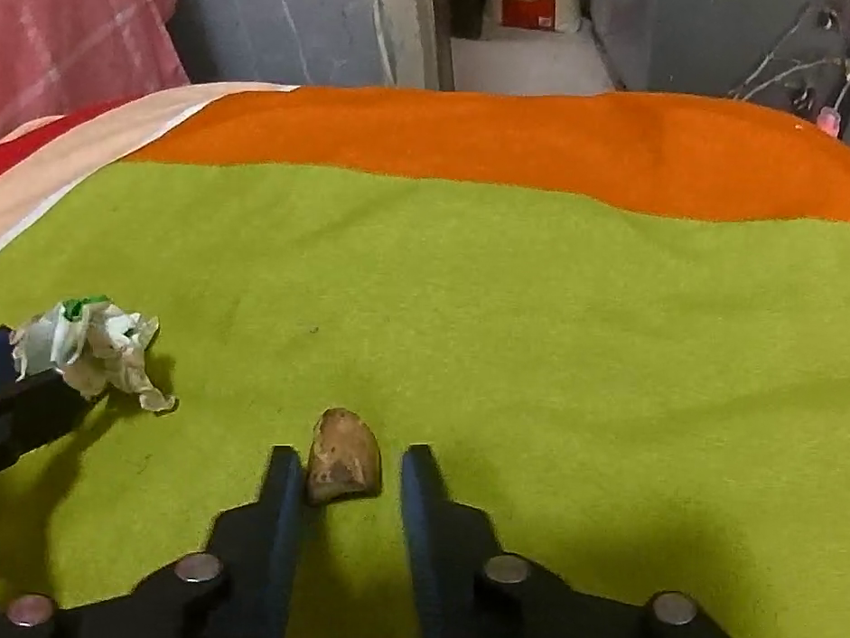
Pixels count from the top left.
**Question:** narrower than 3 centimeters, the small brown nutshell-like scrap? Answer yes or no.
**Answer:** Yes.

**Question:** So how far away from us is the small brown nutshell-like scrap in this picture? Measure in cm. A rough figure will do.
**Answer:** 12 centimeters.

